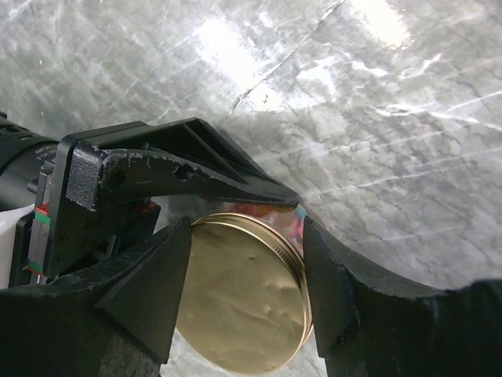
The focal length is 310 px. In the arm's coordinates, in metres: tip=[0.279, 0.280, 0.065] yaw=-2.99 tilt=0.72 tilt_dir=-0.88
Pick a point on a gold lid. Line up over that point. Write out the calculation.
Gold lid: at (245, 316)
Going straight down, the gripper lands at: (245, 225)
Gap right in the image ≈ 0.005 m
Gap up in the image ≈ -0.041 m
Image right, in the arm's axes = (cos(yaw), sin(yaw)) = (cos(-2.99), sin(-2.99)) = (-0.989, -0.151)
Image up, in the arm's axes = (-sin(yaw), cos(yaw)) = (0.151, -0.989)
Move = gap right × image right + gap up × image up = 0.005 × (-0.989, -0.151) + (-0.041) × (0.151, -0.989) = (-0.011, 0.040) m
Goal = tip + move = (0.279, 0.280) + (-0.011, 0.040) = (0.268, 0.320) m
Distance to move = √((-0.011)² + 0.040²) = 0.041 m
Lined up before moving (within 0.02 m)? 0.041 ≥ 0.02, so no
